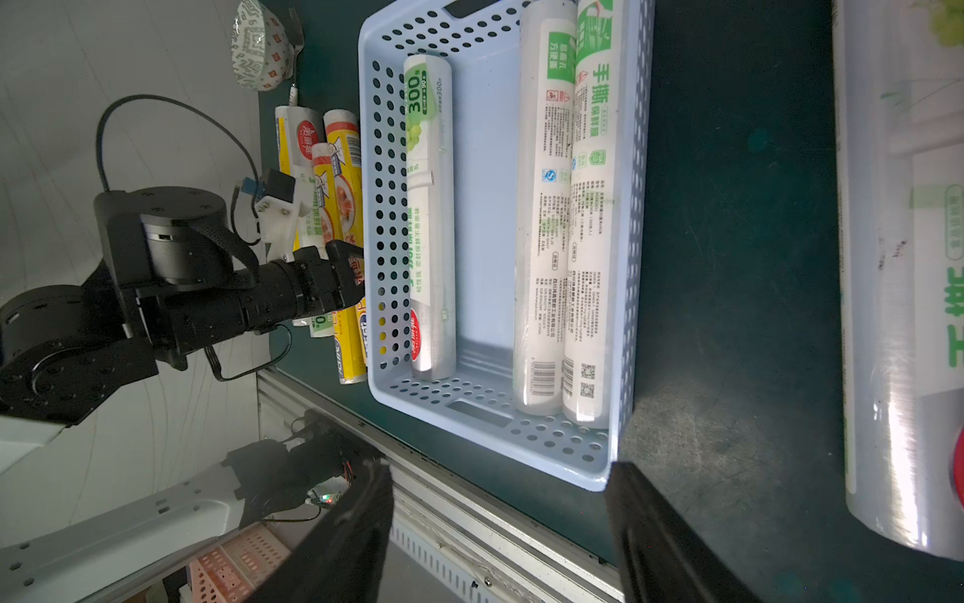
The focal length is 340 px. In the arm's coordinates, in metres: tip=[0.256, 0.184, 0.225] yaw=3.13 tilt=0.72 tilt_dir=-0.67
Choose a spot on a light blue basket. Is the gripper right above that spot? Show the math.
Light blue basket: at (484, 208)
Where the gripper would land: (653, 352)
Offset right in the picture ≈ -0.162 m
Offset up in the picture ≈ 0.121 m
Picture right, in the arm's axes = (cos(yaw), sin(yaw)) = (cos(3.13), sin(3.13)) = (-1.000, 0.012)
Picture up, in the arm's axes = (-sin(yaw), cos(yaw)) = (-0.012, -1.000)
Move = offset right × picture right + offset up × picture up = -0.162 × (-1.000, 0.012) + 0.121 × (-0.012, -1.000) = (0.161, -0.123) m
New position = tip + move = (0.256, 0.184) + (0.161, -0.123) = (0.417, 0.061) m
Distance to move = √(0.161² + (-0.123)²) = 0.203 m
Lined up (within 0.02 m)? 0.203 ≥ 0.02, so no
